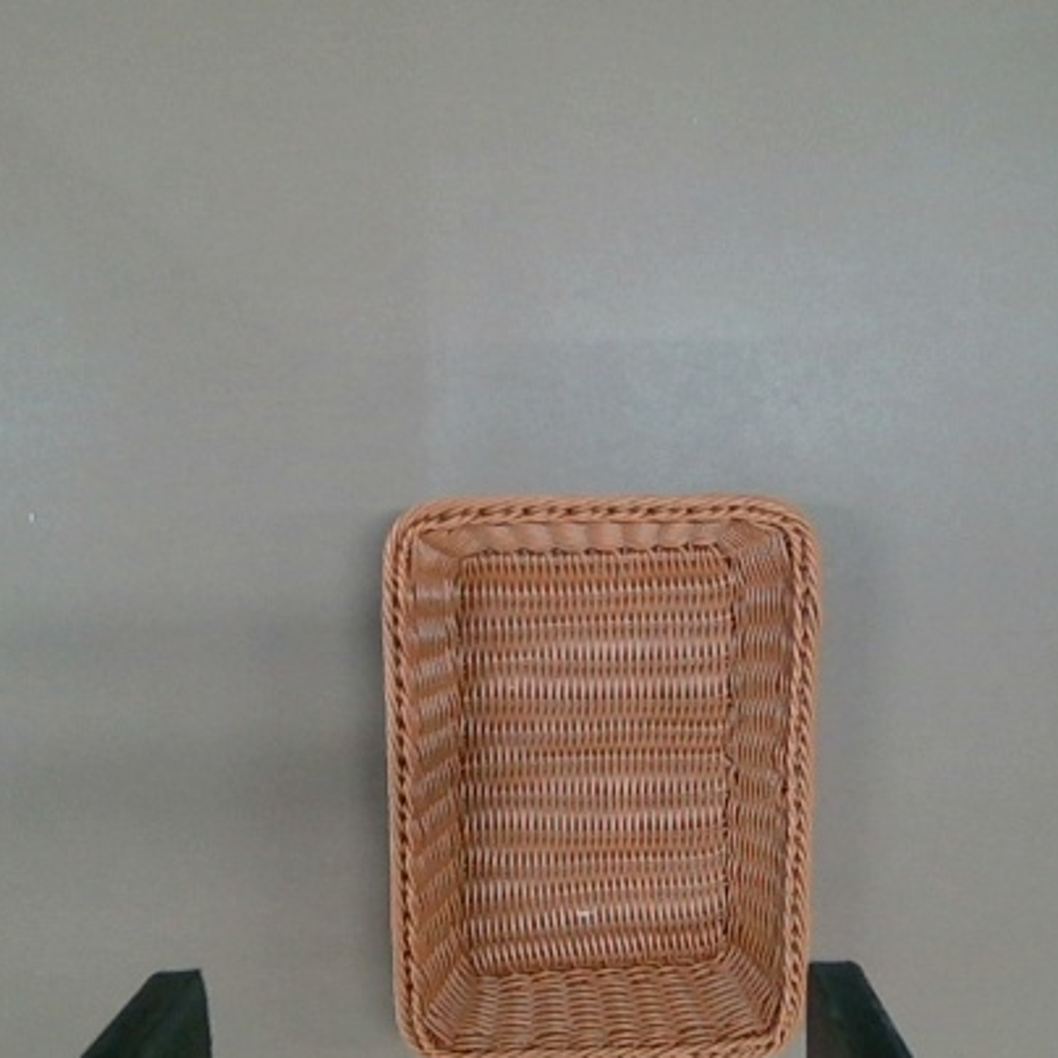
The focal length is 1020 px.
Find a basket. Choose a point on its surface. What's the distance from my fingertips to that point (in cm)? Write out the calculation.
Where the fingertips would meet: at (510, 983), depth: about 16.4 cm
Basket: at (603, 656), depth: about 62.7 cm
Ahead = object depth - fingertip depth = 62.7 - 16.4 = 46.3 cm
Right of the fingertips: about 2.7 cm
Down from the fingertips: about -3.4 cm
Distance = sqrt(ahead^2 + right^2 + down^2) = sqrt(46.3^2 + 2.7^2 + (-3.4)^2) = 46.5 cm
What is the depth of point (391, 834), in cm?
58.4
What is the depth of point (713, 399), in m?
0.61
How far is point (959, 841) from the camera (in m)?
0.65
